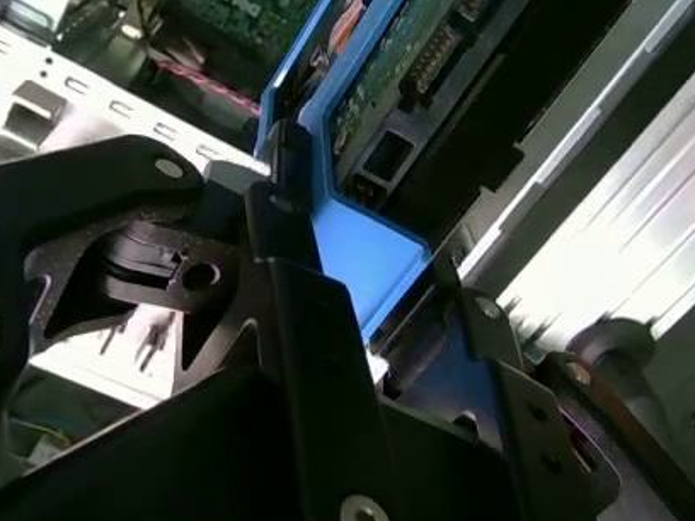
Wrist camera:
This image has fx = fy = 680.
The disk located at (x=442, y=5) — depth (m)? No need to be exact. The distance between the camera and the disk located at (x=442, y=5) comes out to 0.13 meters.
For this image, is pixel (x=217, y=138) less than 0.6 meters away from the camera? Return a boolean. True
Report the depth value at pixel (x=188, y=486). Measure in m. No need to be exact. From where the picture was taken, pixel (x=188, y=486) is about 0.07 meters away.
Tell me: pixel (x=431, y=113) or pixel (x=38, y=181), which is nearer the camera? Between pixel (x=431, y=113) and pixel (x=38, y=181), the one more in the foreground is pixel (x=38, y=181).
Determine whether pixel (x=295, y=351) or pixel (x=416, y=135) is closer to the camera. Of pixel (x=295, y=351) and pixel (x=416, y=135), the shallower in depth is pixel (x=295, y=351).
